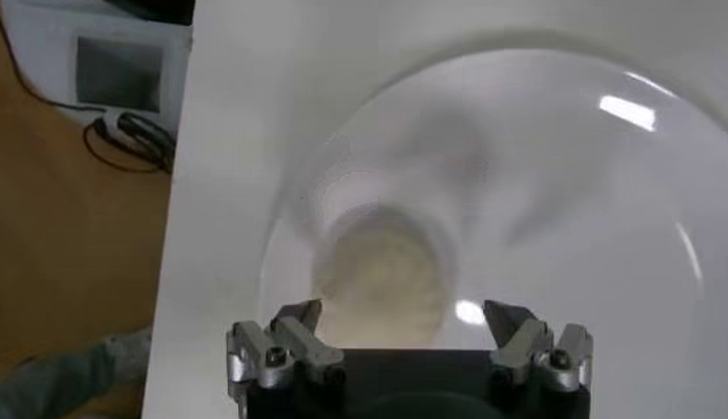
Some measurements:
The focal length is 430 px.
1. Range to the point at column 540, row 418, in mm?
131 mm.
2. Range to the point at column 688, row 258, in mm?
260 mm.
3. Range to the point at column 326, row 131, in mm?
284 mm.
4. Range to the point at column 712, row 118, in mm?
259 mm.
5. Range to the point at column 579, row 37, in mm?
266 mm.
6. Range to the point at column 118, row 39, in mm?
812 mm.
